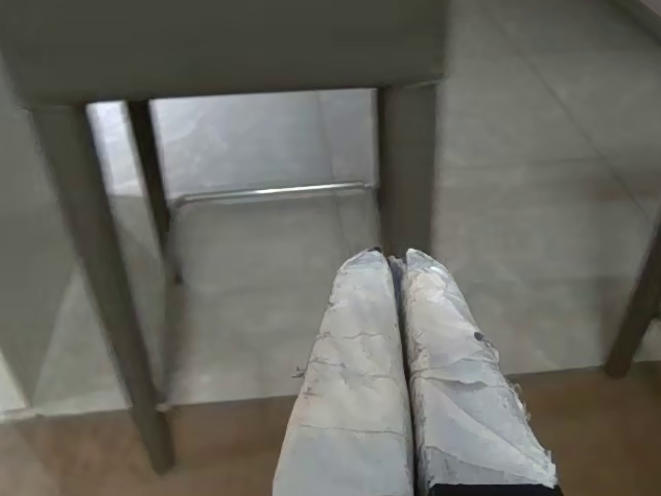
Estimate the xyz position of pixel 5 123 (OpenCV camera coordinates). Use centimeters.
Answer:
(-50.0, -19.0, 106.3)

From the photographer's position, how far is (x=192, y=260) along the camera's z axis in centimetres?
130.3

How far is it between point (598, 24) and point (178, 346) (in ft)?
5.634

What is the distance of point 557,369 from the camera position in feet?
3.475

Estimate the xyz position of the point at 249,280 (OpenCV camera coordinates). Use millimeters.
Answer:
(-149, 62, 1252)

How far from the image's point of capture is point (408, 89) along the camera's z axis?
0.634 m

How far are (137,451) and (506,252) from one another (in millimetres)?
762

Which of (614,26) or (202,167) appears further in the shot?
(614,26)

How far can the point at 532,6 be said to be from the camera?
7.495 ft

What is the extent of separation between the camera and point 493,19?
2.227 meters

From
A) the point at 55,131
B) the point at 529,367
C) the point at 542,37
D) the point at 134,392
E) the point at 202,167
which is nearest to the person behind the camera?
the point at 55,131

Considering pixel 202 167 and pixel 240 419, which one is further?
pixel 202 167

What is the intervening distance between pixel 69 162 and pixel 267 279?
637 millimetres

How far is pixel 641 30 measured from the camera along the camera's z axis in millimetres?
2088

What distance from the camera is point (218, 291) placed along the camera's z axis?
1228mm

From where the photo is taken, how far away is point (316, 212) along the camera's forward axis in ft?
4.679

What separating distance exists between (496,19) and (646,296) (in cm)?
154.0

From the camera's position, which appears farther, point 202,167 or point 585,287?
point 202,167

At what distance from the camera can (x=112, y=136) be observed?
5.645 feet

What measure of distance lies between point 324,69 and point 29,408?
2.430ft

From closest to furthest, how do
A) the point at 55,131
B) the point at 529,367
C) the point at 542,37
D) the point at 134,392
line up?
the point at 55,131
the point at 134,392
the point at 529,367
the point at 542,37

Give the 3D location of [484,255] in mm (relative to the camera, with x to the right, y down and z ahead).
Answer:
(294, 16, 1294)

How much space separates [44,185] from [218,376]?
464 mm
